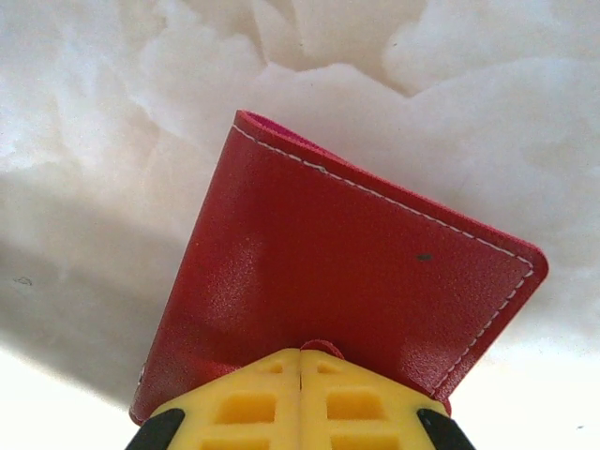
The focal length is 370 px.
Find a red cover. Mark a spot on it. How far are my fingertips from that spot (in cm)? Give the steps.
Where the fingertips would meet: pixel (302, 368), depth ≈ 9.3 cm
Red cover: pixel (309, 248), depth ≈ 8.3 cm
Forward = object depth - fingertip depth = 8.3 - 9.3 = -1.0 cm
Right of the fingertips ≈ 0.2 cm
Down from the fingertips ≈ -3.1 cm
Distance = sqrt(forward^2 + right^2 + down^2) = sqrt((-1.0)^2 + 0.2^2 + (-3.1)^2) = 3.3 cm
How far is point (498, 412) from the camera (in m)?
0.104
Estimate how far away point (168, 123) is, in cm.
9.7
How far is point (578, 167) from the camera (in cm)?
8.1
